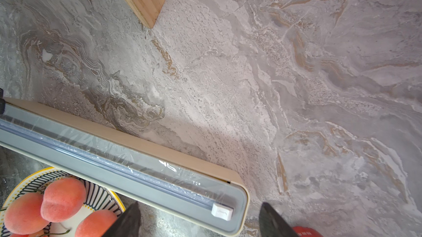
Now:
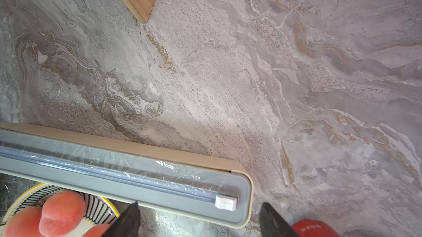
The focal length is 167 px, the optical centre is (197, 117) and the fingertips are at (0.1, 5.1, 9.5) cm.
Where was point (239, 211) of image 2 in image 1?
[234, 221]
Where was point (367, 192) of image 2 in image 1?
[356, 203]
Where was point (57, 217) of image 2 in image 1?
[58, 201]
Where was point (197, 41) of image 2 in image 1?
[201, 49]
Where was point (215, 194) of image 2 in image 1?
[212, 202]
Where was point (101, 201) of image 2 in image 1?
[101, 188]
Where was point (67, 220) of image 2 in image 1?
[69, 204]
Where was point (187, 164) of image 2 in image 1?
[189, 168]
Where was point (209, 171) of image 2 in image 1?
[209, 179]
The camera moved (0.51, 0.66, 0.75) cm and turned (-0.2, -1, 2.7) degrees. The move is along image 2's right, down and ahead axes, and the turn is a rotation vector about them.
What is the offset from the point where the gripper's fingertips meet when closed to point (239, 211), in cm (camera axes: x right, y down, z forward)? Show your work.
Same point in image 1: (234, 221)
Lens distortion: small
With the camera's turn undone = (234, 221) rotated by (0.2, 1, -2.7) degrees = (242, 219)
Parallax in y = 219 − 211 = 8 px, too small to triangulate
Depth by eye ≈ 16.5 cm
Right of the camera ≈ 4.2 cm
Down from the camera ≈ 8.6 cm
From the fingertips = (right, down, depth) − fingertips = (4.2, 8.6, 16.5) − (0.1, 5.1, 9.5) = (4.1, 3.5, 7.0) cm
Between the fingers? no
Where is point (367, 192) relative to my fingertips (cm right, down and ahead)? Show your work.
Same point in image 1: (356, 203)
Lens distortion: small
With the camera's turn undone = (356, 203) rotated by (0.2, 1, -2.7) degrees = (365, 196)
Parallax in y = 196 − 192 = 4 px, too small to triangulate
Depth by eye ≈ 20.6 cm
Right of the camera ≈ 21.0 cm
Down from the camera ≈ 8.7 cm
From the fingertips = (right, down, depth) − fingertips = (21.0, 8.7, 20.6) − (0.1, 5.1, 9.5) = (20.9, 3.6, 11.1) cm
Between the fingers? no
